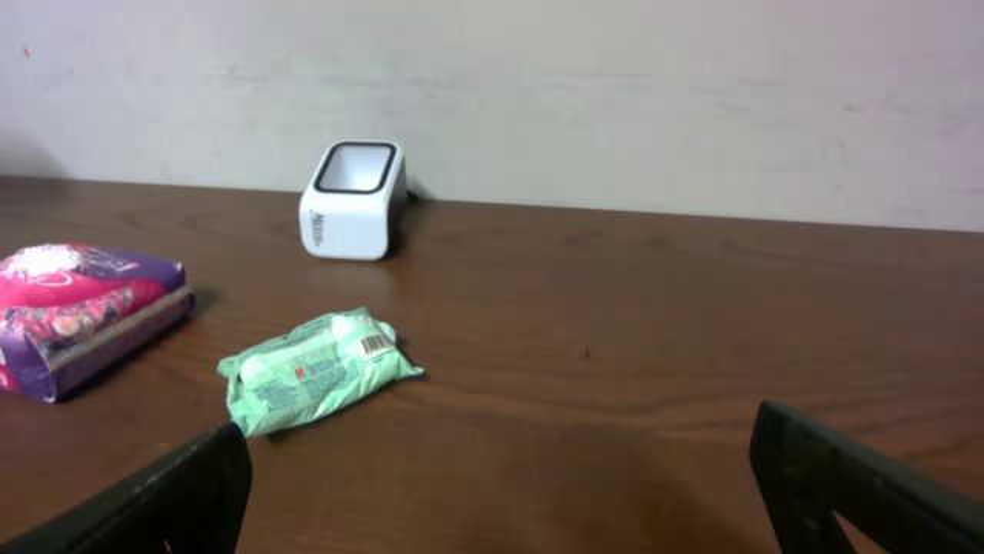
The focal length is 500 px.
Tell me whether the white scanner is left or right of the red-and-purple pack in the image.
right

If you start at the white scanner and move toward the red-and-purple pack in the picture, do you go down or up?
down

